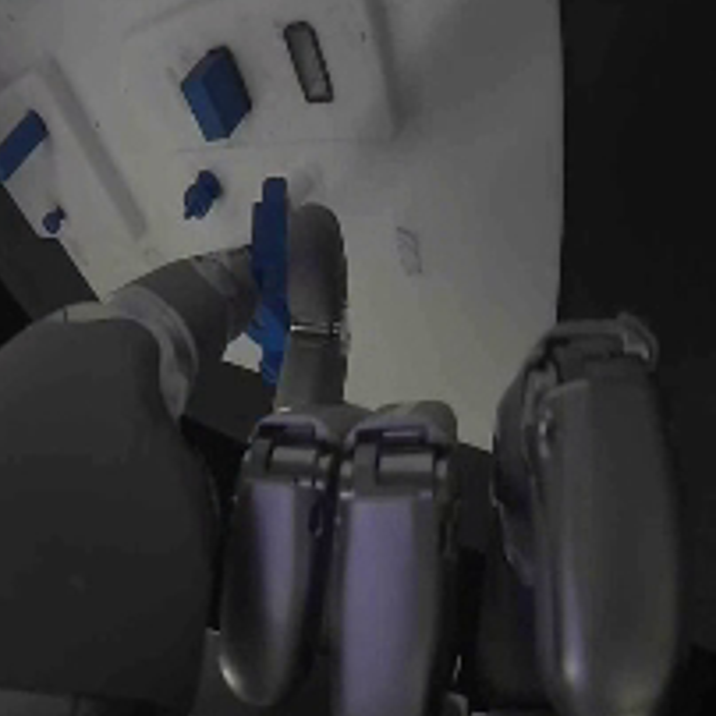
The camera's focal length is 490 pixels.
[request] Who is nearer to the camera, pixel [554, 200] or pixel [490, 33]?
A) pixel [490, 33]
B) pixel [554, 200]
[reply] A)
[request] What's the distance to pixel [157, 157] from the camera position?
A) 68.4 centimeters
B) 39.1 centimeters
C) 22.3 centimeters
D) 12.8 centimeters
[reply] C)
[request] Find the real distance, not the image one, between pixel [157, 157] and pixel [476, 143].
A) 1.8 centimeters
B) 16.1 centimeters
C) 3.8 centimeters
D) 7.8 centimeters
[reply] B)
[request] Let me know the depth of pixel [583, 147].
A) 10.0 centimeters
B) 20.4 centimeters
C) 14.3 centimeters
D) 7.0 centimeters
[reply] C)
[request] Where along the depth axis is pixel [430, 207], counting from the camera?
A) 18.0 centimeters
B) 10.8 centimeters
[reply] A)
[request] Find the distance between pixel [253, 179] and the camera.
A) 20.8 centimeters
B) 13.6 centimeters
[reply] A)
